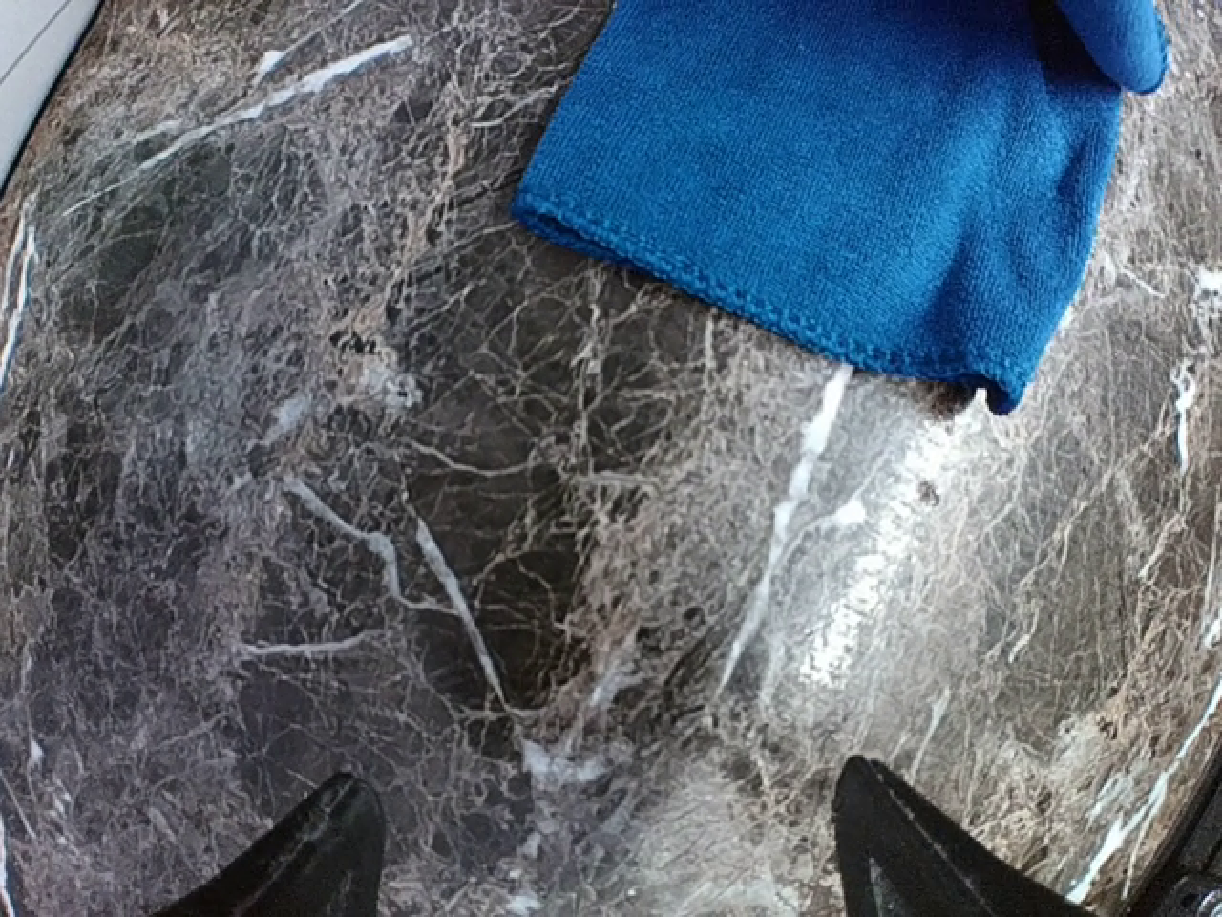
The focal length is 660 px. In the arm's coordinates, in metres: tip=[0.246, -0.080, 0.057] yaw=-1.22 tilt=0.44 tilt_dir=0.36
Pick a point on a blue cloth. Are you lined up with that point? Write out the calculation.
Blue cloth: at (871, 176)
Going straight down, the gripper lands at: (610, 709)
Offset right in the picture ≈ 0.064 m
Offset up in the picture ≈ 0.119 m
Picture right, in the arm's axes = (cos(yaw), sin(yaw)) = (cos(-1.22), sin(-1.22)) = (0.344, -0.939)
Picture up, in the arm's axes = (-sin(yaw), cos(yaw)) = (0.939, 0.344)
Move = offset right × picture right + offset up × picture up = 0.064 × (0.344, -0.939) + 0.119 × (0.939, 0.344) = (0.134, -0.019) m
Target = tip + move = (0.246, -0.080) + (0.134, -0.019) = (0.380, -0.099) m
Distance to move = √(0.134² + (-0.019)²) = 0.135 m
Lined up (within 0.02 m)? 0.135 ≥ 0.02, so no
